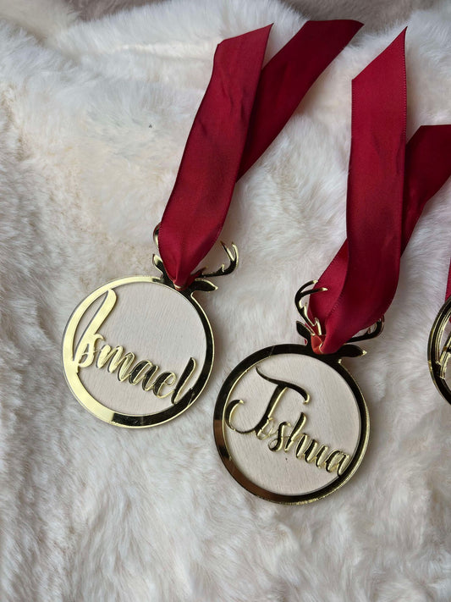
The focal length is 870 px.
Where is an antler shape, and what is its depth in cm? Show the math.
Position in the image: (305, 307)
Endpoints: (305, 283), (312, 334)
Apparent size = √((312 - 305)² + (334 - 283)²) = 51 px
Actual size ≈ 2.3 cm
Distance = focal length × actual size / apparent size = 870 × 2.3 / 51 = 39.2 cm
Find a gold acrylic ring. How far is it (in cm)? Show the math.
Position in the image: (222, 439)
Endpoints: (242, 361), (335, 489)
Apparent size = √((335 - 242)² + (489 - 361)²) = 158 px
Actual size ≈ 7.0 cm
Distance = focal length × actual size / apparent size = 870 × 7.0 / 158 = 38.5 cm
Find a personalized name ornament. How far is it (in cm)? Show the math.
Position in the image: (161, 312)
Endpoints: (103, 420), (306, 24)
Apparent size = √((306 - 103)² + (420 - 24)²) = 445 px
Actual size ≈ 20.3 cm
Distance = focal length × actual size / apparent size = 870 × 20.3 / 445 = 39.7 cm
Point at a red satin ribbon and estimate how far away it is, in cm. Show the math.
Position in the image: (237, 132)
Endpoints: (163, 262), (305, 23)
Apparent size = √((305 - 163)² + (262 - 23)²) = 278 px
Actual size ≈ 13.0 cm
Distance = focal length × actual size / apparent size = 870 × 13.0 / 278 = 40.7 cm
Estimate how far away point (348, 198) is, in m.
0.393
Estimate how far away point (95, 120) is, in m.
0.395
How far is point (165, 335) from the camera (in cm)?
39.7
